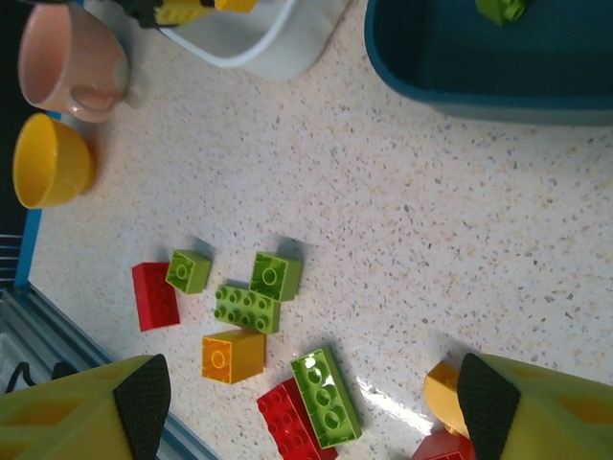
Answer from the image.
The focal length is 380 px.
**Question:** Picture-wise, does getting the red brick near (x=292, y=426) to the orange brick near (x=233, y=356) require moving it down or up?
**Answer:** up

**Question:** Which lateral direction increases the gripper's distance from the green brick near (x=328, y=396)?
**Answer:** left

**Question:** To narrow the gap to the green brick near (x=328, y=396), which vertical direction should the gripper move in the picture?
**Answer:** down

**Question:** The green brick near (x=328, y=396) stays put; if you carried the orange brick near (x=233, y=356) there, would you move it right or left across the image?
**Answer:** right

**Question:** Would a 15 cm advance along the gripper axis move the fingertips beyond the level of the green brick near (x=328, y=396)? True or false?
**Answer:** True.

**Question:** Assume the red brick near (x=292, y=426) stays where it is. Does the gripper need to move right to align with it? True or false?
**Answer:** False.

